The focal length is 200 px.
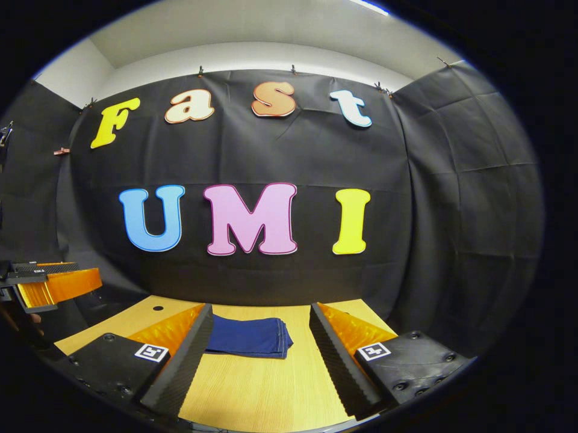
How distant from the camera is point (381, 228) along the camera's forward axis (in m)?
0.81

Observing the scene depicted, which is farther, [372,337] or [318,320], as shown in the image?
[318,320]

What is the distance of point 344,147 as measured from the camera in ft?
2.53

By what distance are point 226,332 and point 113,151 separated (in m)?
1.05

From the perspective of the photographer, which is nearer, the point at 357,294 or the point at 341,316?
the point at 341,316

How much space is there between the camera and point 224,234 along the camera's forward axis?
27.82 inches

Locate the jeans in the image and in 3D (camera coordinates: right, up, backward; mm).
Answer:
(248, 337), at (-121, -484, -542)

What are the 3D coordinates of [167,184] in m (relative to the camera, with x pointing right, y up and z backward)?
(-0.485, 0.152, -0.656)

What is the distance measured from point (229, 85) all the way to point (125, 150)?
61.5 cm

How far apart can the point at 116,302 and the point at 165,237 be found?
596 millimetres

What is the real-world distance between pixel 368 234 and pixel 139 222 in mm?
1006

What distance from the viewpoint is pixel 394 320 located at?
81.3cm

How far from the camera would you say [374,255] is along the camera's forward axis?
2.683 feet

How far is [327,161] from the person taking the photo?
760mm

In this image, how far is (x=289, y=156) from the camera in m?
0.74

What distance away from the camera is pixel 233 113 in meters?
0.70

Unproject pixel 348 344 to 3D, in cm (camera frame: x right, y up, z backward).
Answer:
(3.6, -7.7, -7.8)

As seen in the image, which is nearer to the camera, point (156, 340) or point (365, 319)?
point (156, 340)
